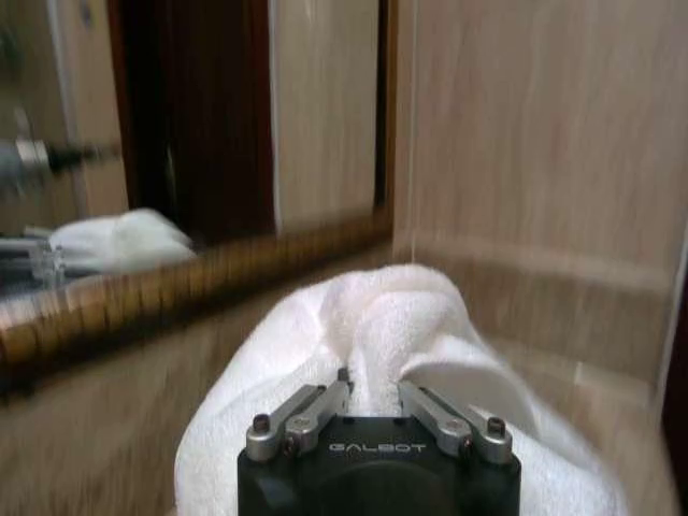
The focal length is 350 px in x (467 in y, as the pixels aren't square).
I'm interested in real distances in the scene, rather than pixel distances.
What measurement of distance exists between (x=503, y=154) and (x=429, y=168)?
0.123m

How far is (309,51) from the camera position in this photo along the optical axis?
0.745 metres

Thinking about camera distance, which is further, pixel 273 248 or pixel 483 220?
pixel 483 220

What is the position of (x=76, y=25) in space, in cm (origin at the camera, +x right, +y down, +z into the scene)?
(-97.6, -63.4, 125.2)

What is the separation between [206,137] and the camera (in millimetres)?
1052

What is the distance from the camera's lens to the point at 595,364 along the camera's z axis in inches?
19.39

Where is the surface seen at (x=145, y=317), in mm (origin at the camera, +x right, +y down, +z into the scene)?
(-154, 32, 264)

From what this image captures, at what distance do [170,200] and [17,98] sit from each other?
3.607 ft

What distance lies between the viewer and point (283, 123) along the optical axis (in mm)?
798

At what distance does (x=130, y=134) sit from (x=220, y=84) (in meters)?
0.377

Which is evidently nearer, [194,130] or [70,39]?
[194,130]

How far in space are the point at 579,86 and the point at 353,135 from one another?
1.265ft

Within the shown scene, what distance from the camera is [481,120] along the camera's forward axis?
564 mm

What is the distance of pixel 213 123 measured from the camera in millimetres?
1024

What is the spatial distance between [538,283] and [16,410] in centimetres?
58.6

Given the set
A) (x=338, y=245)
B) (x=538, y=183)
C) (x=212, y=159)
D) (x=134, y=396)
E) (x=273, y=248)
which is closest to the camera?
(x=134, y=396)

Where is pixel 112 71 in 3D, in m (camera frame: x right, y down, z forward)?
(-0.816, -0.490, 1.201)

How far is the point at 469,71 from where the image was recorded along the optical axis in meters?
0.568

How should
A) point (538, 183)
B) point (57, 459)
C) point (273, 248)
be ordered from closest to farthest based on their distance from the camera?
1. point (57, 459)
2. point (273, 248)
3. point (538, 183)

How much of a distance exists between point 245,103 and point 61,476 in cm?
80.9

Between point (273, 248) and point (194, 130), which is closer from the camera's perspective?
point (273, 248)

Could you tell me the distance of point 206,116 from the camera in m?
1.043

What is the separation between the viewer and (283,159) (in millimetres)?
807
